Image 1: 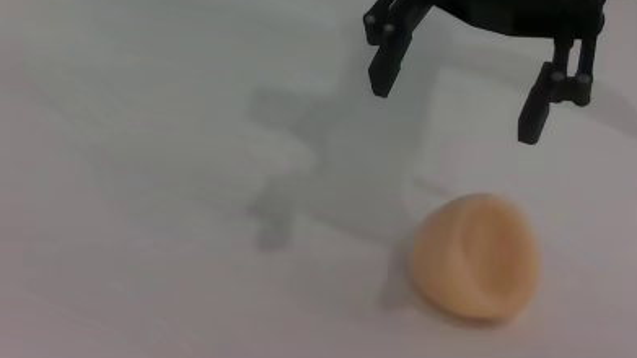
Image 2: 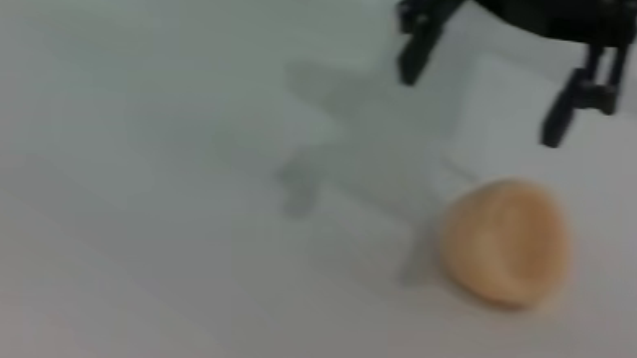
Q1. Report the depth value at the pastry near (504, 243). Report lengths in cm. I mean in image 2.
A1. 44.5 centimeters

